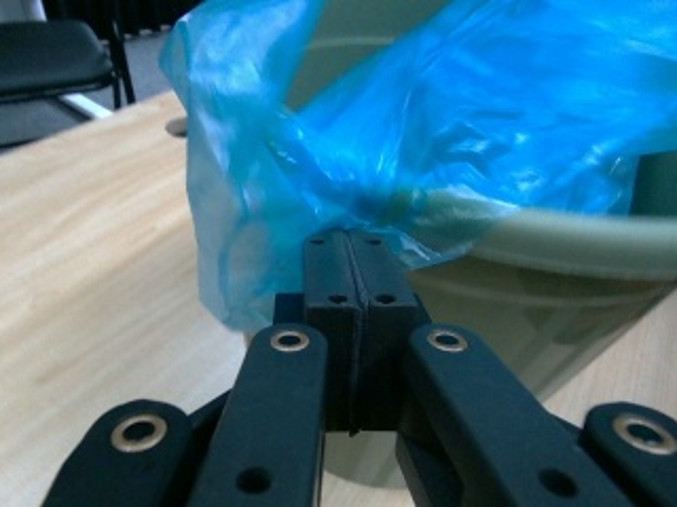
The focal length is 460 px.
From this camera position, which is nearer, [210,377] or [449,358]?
[449,358]

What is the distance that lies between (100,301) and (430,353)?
0.296 metres

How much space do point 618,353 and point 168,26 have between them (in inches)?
101.84

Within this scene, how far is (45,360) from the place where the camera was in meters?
0.267

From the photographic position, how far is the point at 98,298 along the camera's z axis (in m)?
0.308

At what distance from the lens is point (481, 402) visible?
0.061 m

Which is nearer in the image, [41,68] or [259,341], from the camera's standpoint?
[259,341]

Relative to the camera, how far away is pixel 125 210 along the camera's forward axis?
1.246 ft

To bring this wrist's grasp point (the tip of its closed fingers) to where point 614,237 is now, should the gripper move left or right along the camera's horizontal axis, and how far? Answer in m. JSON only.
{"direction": "right", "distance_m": 0.058}

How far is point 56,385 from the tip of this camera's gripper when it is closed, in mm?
230

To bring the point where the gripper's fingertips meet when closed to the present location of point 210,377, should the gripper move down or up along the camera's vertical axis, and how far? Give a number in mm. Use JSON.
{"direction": "down", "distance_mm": 69}

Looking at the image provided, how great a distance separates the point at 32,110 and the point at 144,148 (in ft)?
4.853

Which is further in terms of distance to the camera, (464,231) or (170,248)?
(170,248)

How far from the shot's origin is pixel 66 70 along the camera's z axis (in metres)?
0.941

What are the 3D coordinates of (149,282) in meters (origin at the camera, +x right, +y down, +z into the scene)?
(-0.139, 0.021, 0.325)

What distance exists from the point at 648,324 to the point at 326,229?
0.349 metres

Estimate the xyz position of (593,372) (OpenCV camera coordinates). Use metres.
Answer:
(0.171, 0.081, 0.325)

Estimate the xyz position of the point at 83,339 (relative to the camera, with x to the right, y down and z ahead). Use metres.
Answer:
(-0.164, 0.055, 0.282)

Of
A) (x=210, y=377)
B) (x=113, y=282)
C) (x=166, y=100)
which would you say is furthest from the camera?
(x=166, y=100)

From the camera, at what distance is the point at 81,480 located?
0.047 meters

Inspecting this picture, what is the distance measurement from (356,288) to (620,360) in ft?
1.065

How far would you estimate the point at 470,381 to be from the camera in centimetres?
6.5

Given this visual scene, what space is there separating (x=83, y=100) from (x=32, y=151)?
1.407m

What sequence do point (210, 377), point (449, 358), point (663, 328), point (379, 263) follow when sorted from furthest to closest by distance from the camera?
point (663, 328)
point (210, 377)
point (379, 263)
point (449, 358)

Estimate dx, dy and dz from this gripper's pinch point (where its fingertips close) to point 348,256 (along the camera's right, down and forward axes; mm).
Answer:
(2, -7, -16)

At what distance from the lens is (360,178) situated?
0.112 meters

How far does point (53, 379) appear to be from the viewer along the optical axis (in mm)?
259
